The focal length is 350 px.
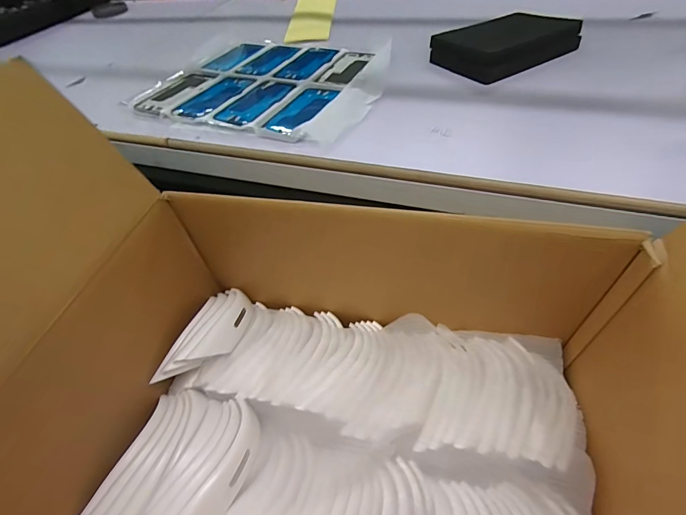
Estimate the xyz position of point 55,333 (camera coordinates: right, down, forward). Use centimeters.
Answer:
(-31.2, 8.3, 38.1)

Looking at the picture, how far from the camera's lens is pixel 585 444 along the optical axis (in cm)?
44.6

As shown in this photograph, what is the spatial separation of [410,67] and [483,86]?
0.140m

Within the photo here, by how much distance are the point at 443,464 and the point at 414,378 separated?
111mm

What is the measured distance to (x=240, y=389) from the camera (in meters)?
0.524

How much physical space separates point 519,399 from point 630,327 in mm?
167

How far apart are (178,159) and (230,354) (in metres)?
0.328

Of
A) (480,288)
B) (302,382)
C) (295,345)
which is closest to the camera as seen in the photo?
(302,382)

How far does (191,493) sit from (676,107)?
84.2 centimetres

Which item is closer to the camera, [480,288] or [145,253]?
[145,253]

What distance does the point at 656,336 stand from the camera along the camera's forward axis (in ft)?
1.149

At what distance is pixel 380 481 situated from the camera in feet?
1.444

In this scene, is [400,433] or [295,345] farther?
[295,345]

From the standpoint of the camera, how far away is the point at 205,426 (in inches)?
18.35

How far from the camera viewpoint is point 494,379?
504 millimetres

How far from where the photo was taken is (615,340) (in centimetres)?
41.7

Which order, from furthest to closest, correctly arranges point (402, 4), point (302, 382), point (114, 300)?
1. point (402, 4)
2. point (302, 382)
3. point (114, 300)

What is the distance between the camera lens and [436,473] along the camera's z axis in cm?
45.1

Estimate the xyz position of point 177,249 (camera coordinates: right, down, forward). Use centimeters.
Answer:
(-26.2, -1.3, 55.6)

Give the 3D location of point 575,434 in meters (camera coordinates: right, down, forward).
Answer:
(0.302, 0.230, 0.456)

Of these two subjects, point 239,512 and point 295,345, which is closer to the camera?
point 239,512

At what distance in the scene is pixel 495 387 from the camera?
494mm

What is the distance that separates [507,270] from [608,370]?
0.782 ft
